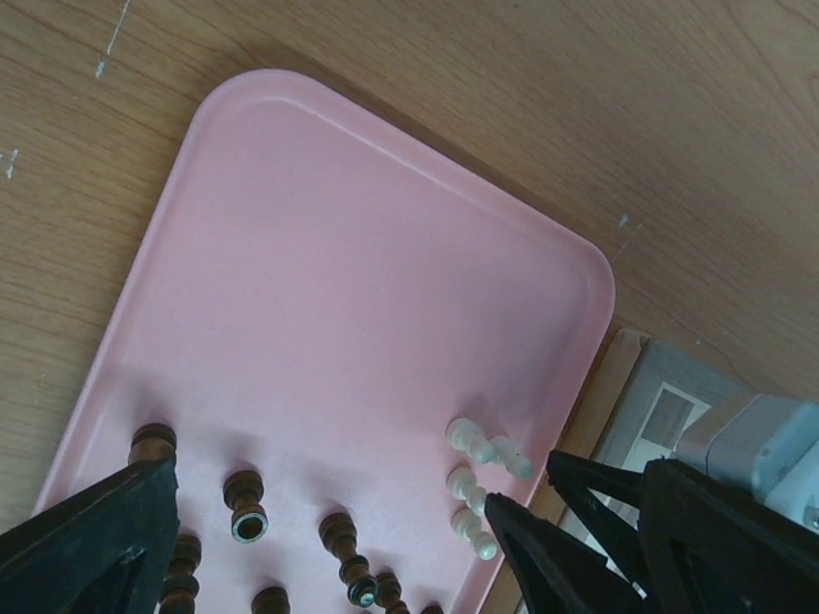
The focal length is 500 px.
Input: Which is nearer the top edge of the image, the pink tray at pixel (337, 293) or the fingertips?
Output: the pink tray at pixel (337, 293)
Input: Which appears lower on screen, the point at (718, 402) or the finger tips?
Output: the finger tips
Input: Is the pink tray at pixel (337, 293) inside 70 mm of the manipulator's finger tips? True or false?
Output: false
